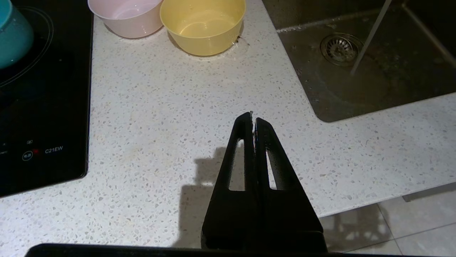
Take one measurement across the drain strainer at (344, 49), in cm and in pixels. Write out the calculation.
Real span ~ 10.5 cm
Endpoints: (322, 39), (357, 56)
Apparent span = sqrt((357 - 322)**2 + (56 - 39)**2) = 39 px
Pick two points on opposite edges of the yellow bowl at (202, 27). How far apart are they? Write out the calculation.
Real span ~ 10.8 cm
Endpoints: (166, 27), (240, 27)
Apparent span = 240 - 166 = 74 px
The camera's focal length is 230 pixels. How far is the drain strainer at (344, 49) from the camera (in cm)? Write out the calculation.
Depth = focal length * real span / apparent span = 230 * 10.5 / 39 = 61.9 cm
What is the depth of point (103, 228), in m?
0.26
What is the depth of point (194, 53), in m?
0.34
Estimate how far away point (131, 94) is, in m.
0.33
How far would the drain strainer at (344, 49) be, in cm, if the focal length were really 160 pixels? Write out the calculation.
Depth = focal length * real span / apparent span = 160 * 10.5 / 39 = 43.1 cm
